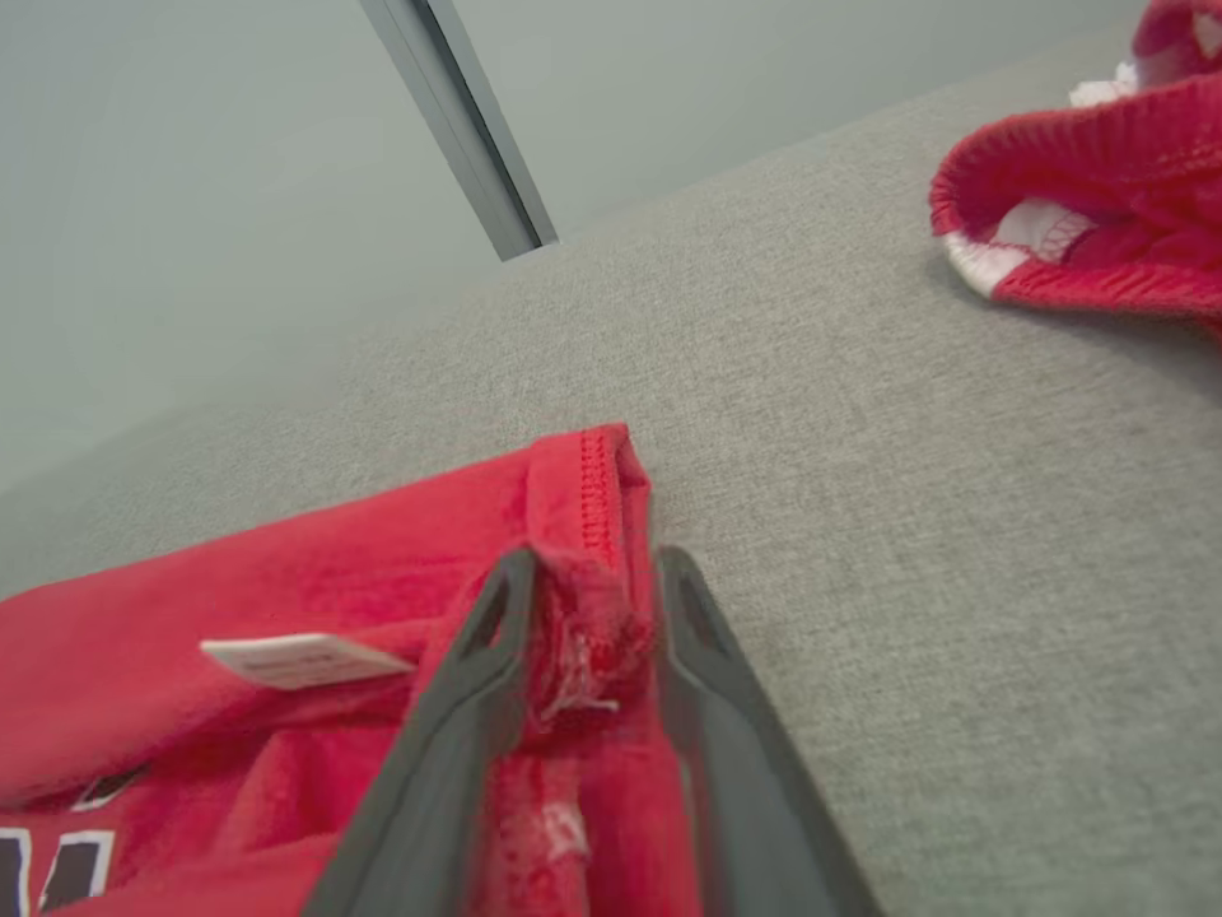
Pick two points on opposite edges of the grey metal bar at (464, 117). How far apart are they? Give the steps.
Actual span ~ 6.6 cm
Endpoints: (434, 134), (495, 101)
Span in pixels = sqrt((495 - 434)**2 + (134 - 101)**2) = 69 px
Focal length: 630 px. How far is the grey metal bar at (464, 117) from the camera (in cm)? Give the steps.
Depth = focal length * actual span / span in pixels = 630 * 6.6 / 69 = 60.3 cm
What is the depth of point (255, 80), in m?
0.557
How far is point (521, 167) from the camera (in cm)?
60.2
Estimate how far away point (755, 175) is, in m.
0.274
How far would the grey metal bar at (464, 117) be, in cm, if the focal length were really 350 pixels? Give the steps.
Depth = focal length * actual span / span in pixels = 350 * 6.6 / 69 = 33.5 cm
